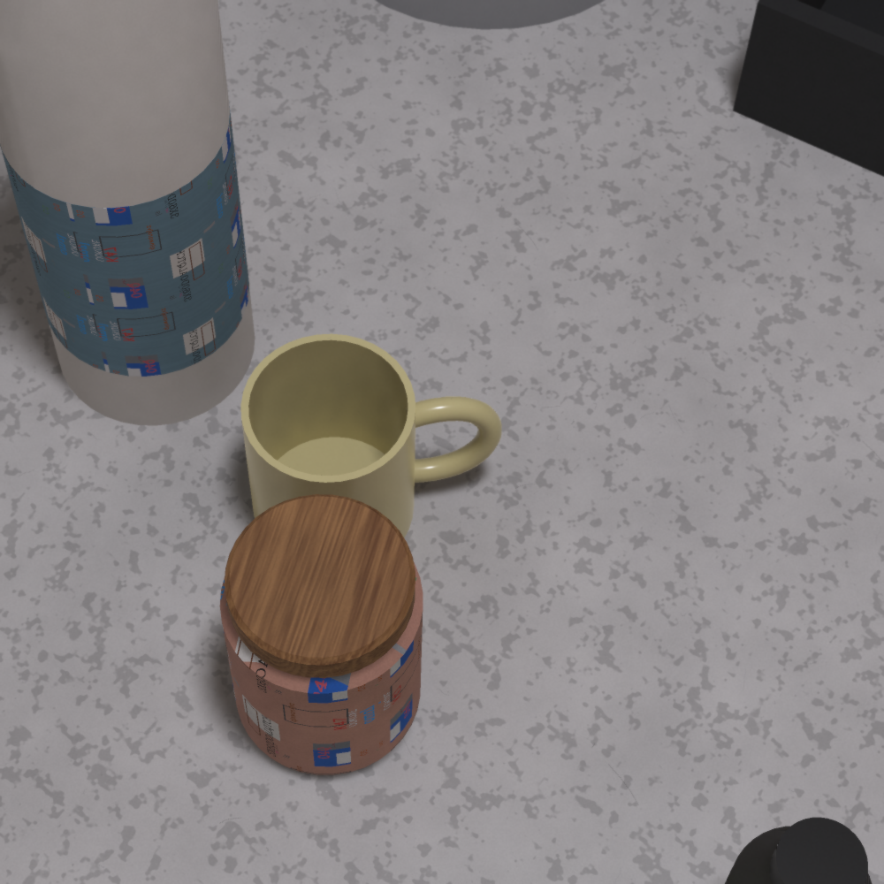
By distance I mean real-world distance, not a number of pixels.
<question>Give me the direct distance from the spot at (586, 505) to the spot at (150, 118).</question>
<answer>Approx. 0.264 metres</answer>
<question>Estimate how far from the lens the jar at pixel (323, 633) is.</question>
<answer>Approx. 0.684 metres</answer>
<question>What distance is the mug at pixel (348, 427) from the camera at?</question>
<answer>Approx. 0.836 metres</answer>
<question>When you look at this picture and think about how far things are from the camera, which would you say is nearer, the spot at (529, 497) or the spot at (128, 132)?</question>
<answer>The spot at (128, 132)</answer>
